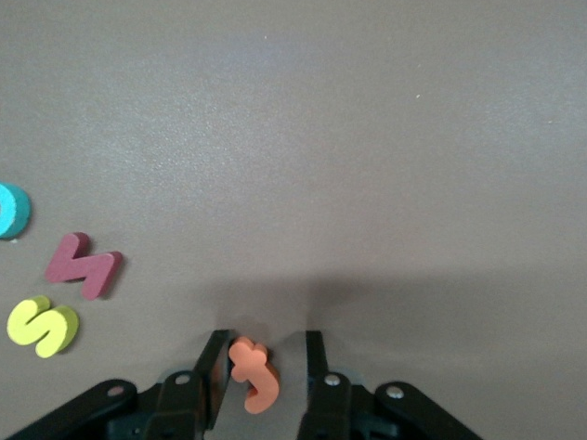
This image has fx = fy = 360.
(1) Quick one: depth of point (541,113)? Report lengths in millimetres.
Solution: 161 mm
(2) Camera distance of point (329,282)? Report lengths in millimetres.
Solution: 159 mm
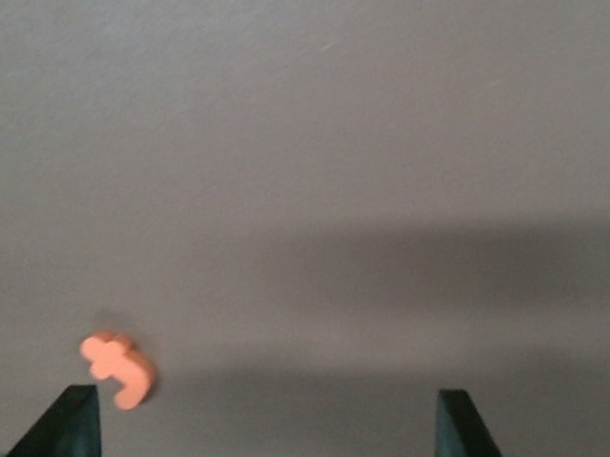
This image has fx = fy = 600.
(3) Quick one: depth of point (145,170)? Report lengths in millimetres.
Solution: 225 mm
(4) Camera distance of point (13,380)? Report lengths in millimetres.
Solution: 245 mm
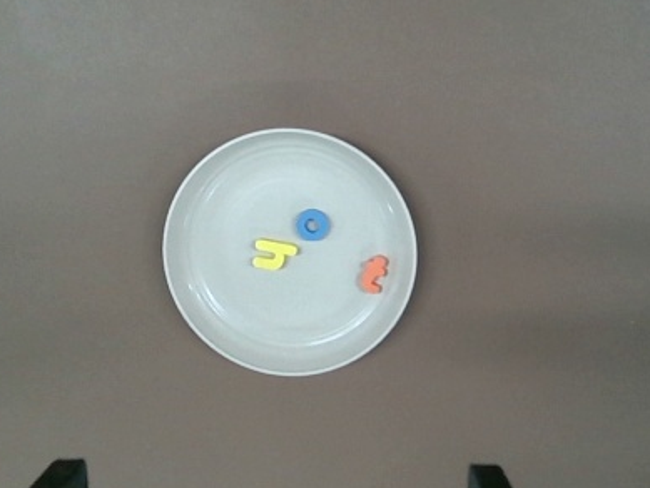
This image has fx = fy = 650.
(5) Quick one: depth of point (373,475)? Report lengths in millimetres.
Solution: 571 mm
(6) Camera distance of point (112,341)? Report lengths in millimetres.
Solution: 562 mm
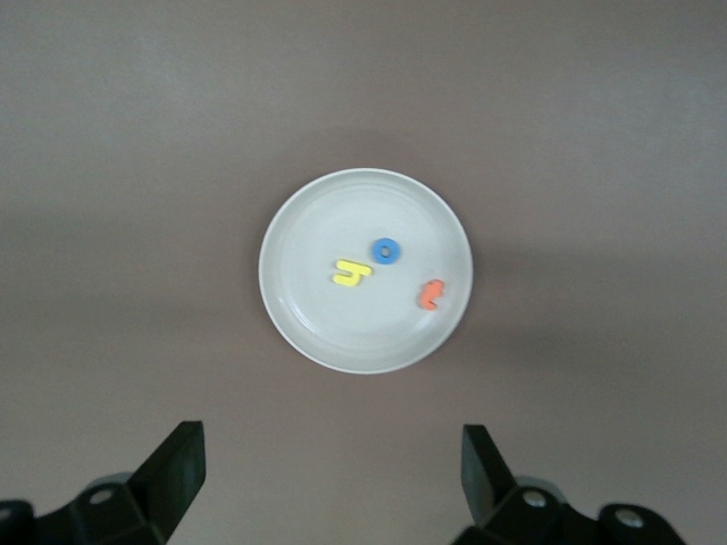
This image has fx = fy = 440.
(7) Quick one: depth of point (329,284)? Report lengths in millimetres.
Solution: 435 mm
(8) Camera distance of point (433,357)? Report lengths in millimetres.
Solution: 460 mm
